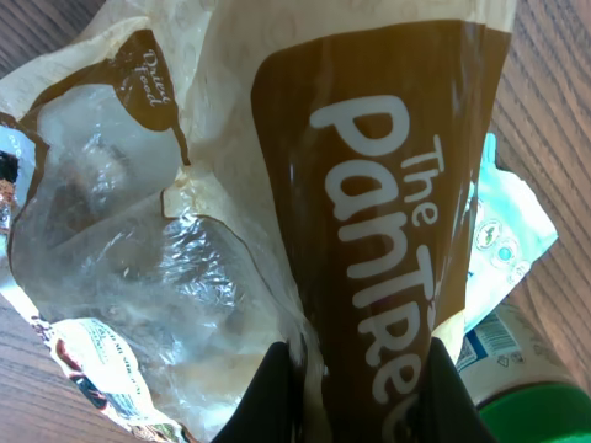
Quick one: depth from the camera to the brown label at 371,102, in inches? approx. 2.3 in
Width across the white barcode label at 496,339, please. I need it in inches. approx. 0.6 in
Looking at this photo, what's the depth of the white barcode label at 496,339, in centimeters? approx. 18.4 cm
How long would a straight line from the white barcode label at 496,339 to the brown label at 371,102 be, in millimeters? approx. 159 mm
